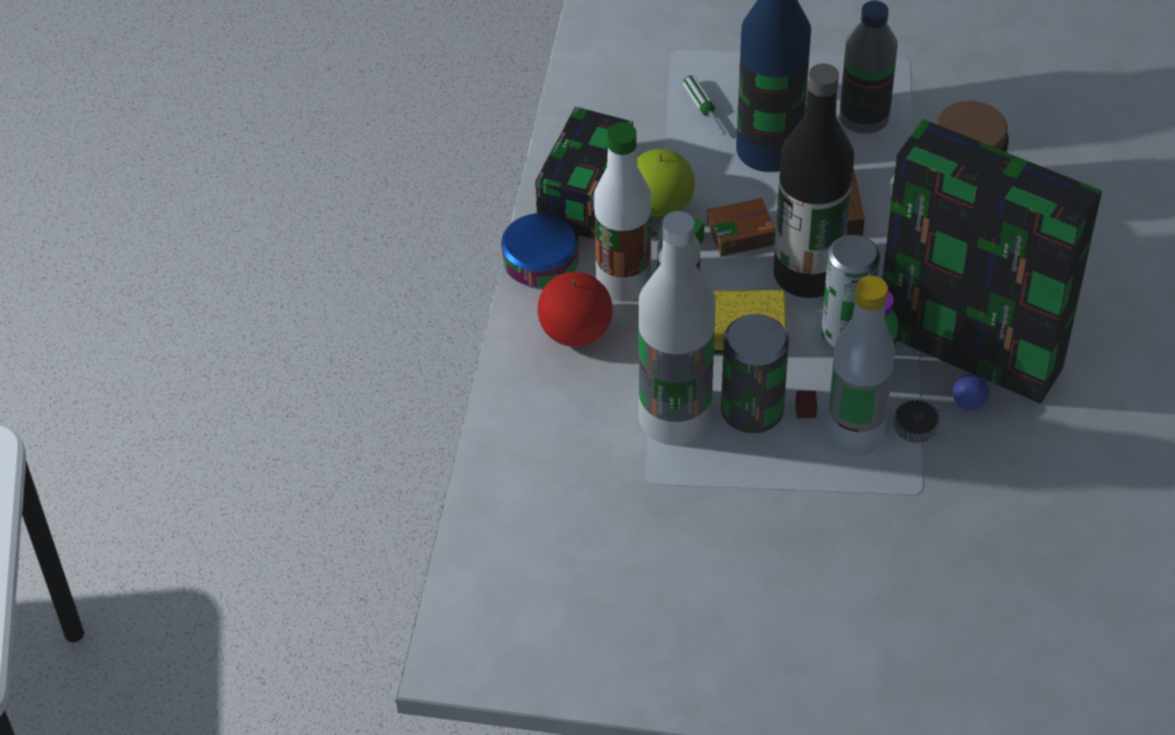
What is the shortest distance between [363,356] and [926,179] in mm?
1518

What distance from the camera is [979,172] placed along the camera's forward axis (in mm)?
2340

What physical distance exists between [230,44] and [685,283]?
6.634ft

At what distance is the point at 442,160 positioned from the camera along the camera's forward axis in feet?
13.006

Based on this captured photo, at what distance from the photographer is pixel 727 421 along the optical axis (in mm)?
2492

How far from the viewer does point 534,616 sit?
2356 mm

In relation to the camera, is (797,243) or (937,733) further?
(797,243)

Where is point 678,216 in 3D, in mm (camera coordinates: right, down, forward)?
(87, -144, 2277)

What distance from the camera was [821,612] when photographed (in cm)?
235.3

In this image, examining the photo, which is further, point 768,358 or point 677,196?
point 677,196

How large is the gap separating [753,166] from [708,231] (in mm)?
108

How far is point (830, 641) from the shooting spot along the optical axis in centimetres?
233.1

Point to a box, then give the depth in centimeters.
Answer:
(741, 227), 263.9 centimeters

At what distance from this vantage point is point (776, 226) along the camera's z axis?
2570mm

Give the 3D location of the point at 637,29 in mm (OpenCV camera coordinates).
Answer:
(60, -405, 2873)

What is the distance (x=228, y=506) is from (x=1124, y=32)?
1.481 meters

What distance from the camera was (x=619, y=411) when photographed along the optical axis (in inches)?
98.94
